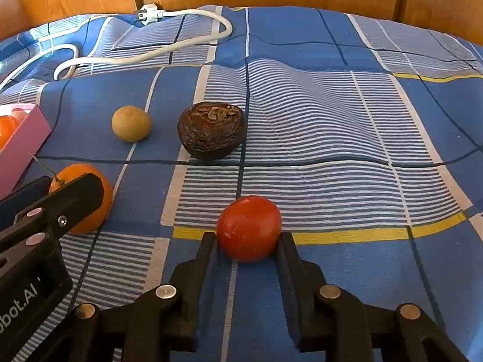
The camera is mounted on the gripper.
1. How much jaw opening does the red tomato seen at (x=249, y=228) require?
About 2.7 cm
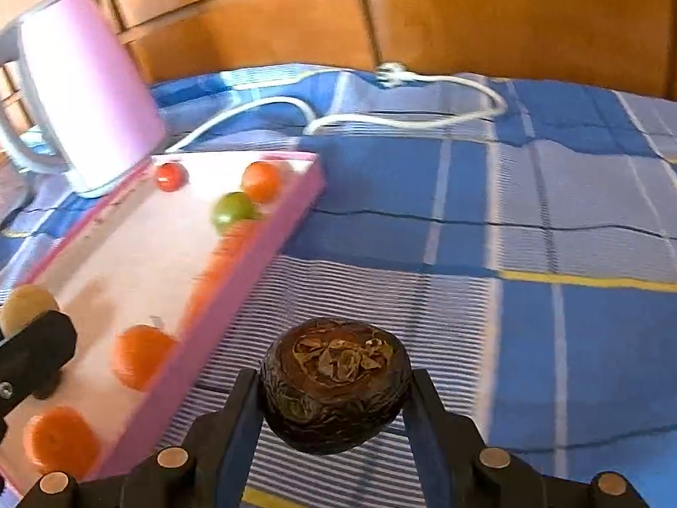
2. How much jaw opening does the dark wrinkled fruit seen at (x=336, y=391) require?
About 4.1 cm
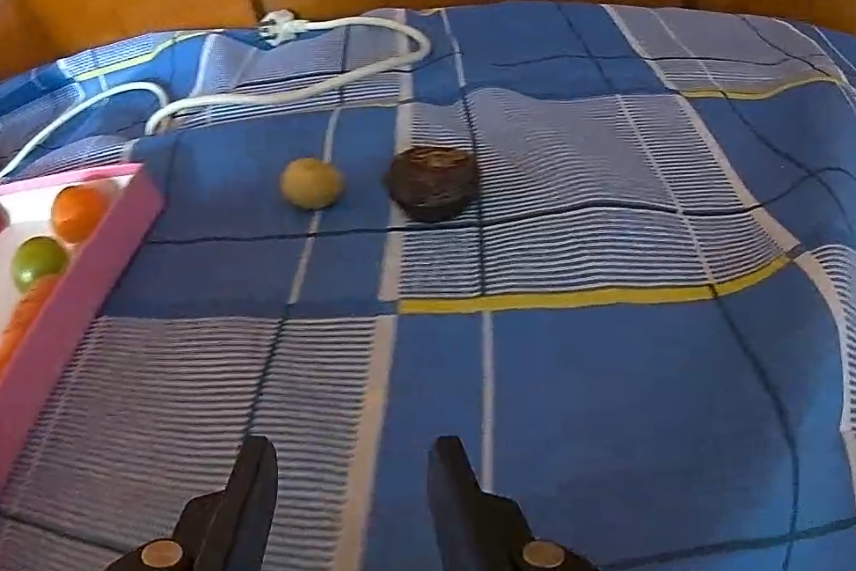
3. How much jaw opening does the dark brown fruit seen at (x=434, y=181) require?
About 4.3 cm
